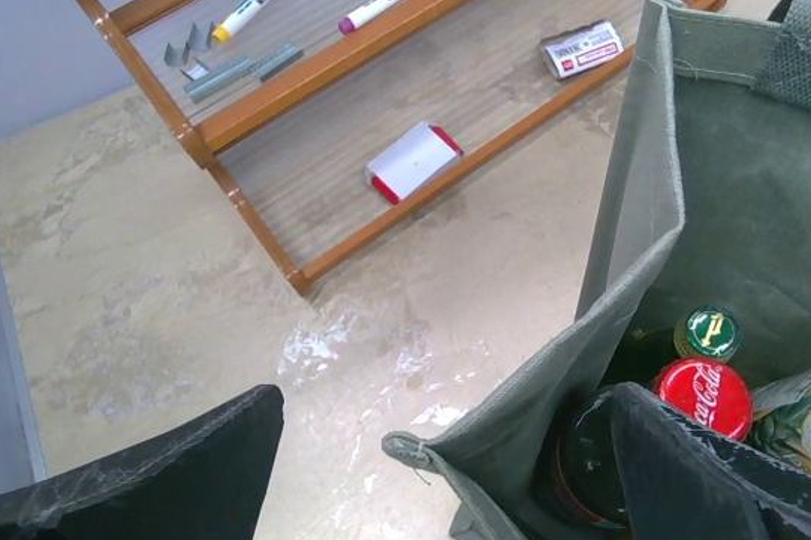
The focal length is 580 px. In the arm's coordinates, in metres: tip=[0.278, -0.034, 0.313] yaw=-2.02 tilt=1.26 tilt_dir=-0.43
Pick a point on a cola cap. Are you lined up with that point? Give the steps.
Cola cap: at (705, 397)
Where the gripper would land, going straight down: (488, 505)
Gap right in the image ≈ 0.071 m
Gap up in the image ≈ 0.003 m
Image right, in the arm's axes = (cos(yaw), sin(yaw)) = (cos(-2.02), sin(-2.02)) = (-0.434, -0.901)
Image up, in the arm's axes = (-sin(yaw), cos(yaw)) = (0.901, -0.434)
Move = gap right × image right + gap up × image up = 0.071 × (-0.434, -0.901) + 0.003 × (0.901, -0.434) = (-0.028, -0.065) m
Target = tip + move = (0.278, -0.034) + (-0.028, -0.065) = (0.250, -0.099) m
Distance to move = √((-0.028)² + (-0.065)²) = 0.071 m
Lined up (within 0.02 m)? 0.071 ≥ 0.02, so no
